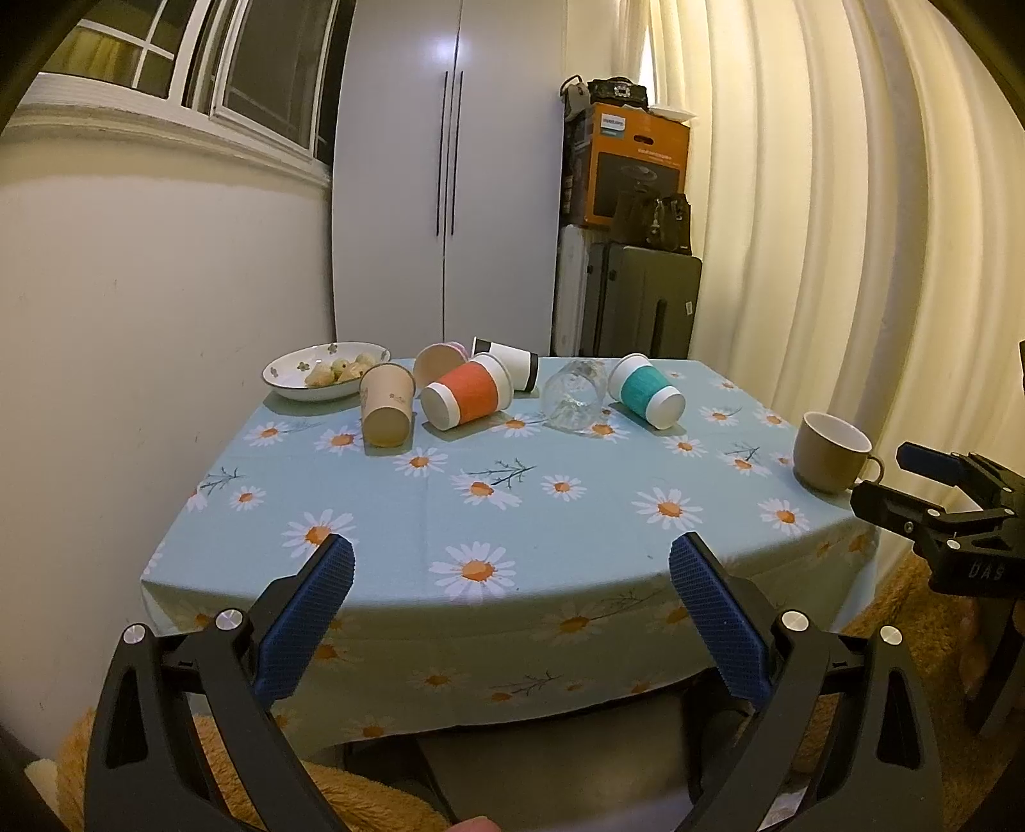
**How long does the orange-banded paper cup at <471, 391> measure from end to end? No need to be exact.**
4 in

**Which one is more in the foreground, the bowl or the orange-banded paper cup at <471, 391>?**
the orange-banded paper cup

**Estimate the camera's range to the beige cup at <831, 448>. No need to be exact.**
13 in

